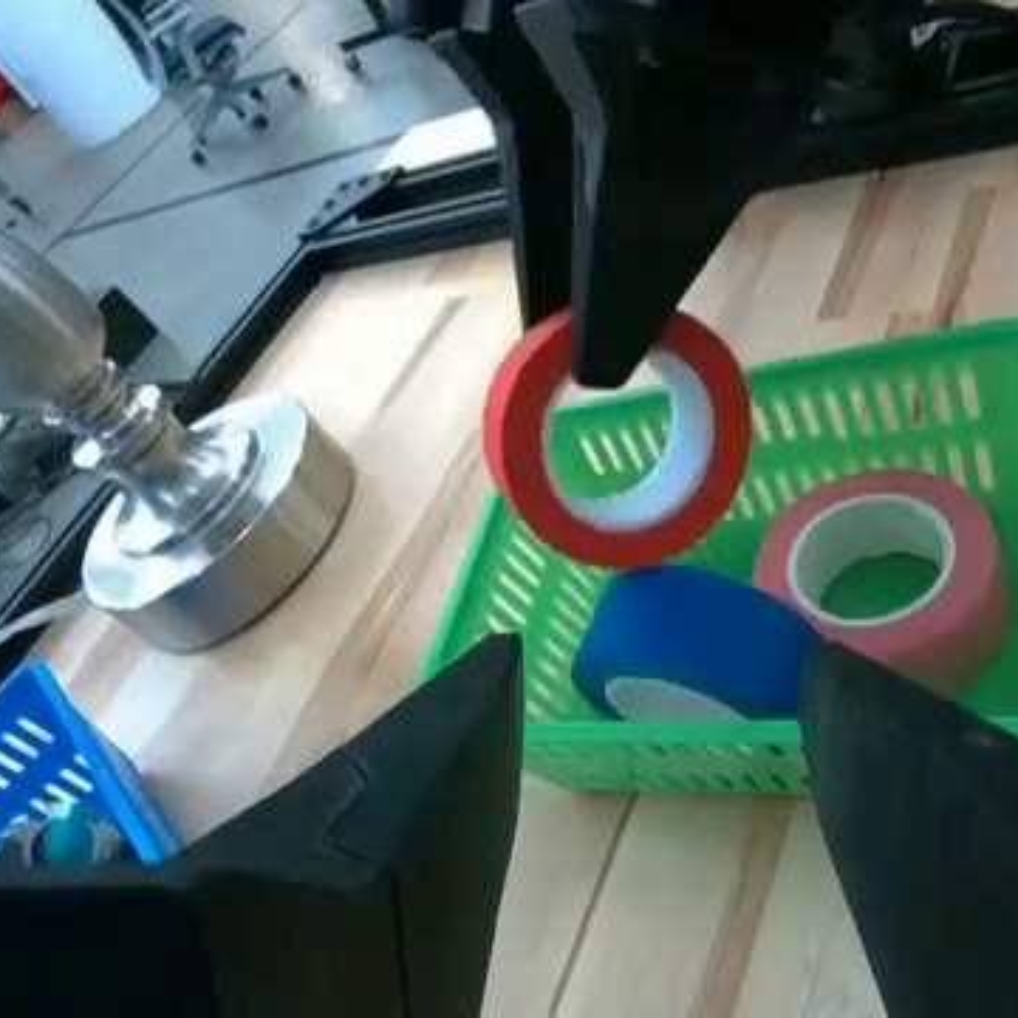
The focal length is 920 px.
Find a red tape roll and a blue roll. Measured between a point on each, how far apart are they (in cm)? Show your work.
Red tape roll: pixel (875, 513), depth ≈ 23.9 cm
Blue roll: pixel (694, 651), depth ≈ 20.1 cm
Offset in the image plane ≈ 6.1 cm
Depth offset = 23.9 - 20.1 = 3.8 cm
Straight-line distance = √(offset in the image plane² + depth offset²) = √(6.1² + 3.8²) = 7.2 cm
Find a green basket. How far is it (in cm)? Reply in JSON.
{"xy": [931, 400], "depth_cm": 24.5}
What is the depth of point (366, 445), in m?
0.44
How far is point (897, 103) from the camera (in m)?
0.38
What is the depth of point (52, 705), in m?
0.33
